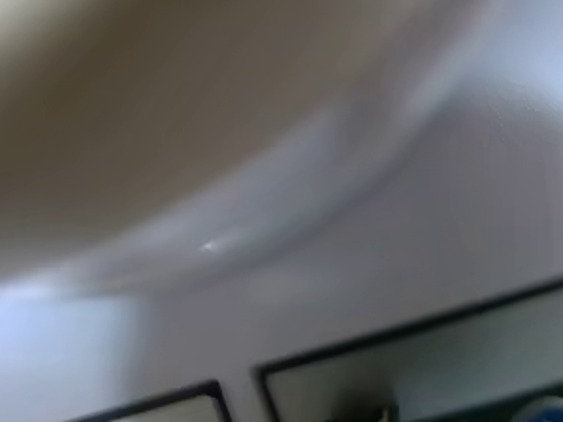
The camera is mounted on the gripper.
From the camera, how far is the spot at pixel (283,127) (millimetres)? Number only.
91

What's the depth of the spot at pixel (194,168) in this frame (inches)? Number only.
3.7

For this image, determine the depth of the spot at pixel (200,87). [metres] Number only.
0.095

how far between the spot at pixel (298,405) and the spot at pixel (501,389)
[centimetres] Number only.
3.1

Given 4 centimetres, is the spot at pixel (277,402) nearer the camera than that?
No.

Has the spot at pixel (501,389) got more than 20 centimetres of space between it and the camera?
No.

